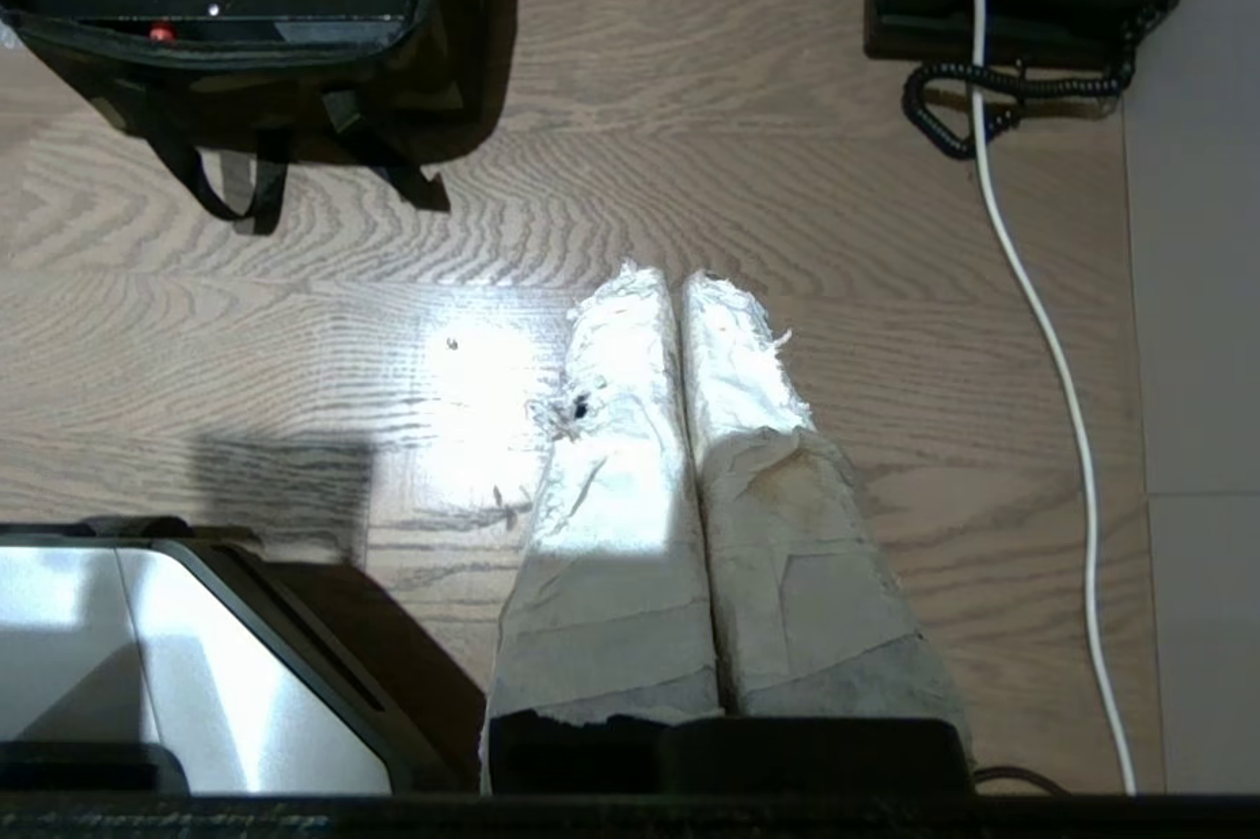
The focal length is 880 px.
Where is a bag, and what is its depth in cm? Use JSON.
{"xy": [260, 26], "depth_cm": 59.5}
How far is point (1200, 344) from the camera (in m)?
0.629
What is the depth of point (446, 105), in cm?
68.4
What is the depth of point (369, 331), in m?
0.709
